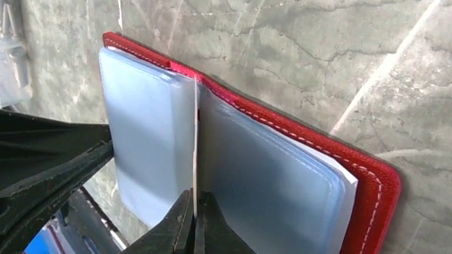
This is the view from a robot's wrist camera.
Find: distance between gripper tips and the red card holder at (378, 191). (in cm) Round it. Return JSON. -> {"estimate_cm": 7}
